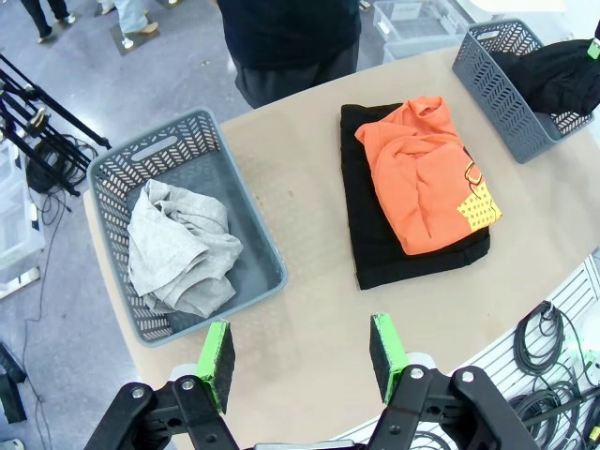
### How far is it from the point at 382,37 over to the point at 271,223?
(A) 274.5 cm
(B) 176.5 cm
(B)

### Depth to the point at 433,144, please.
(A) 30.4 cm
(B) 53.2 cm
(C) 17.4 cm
(B)

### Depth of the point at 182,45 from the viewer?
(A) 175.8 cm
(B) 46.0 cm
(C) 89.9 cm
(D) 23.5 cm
(A)

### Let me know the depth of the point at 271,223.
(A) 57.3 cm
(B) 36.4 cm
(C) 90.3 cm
(A)

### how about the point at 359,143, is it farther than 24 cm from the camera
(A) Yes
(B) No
(A)

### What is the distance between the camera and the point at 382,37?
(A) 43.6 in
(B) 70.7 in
(B)

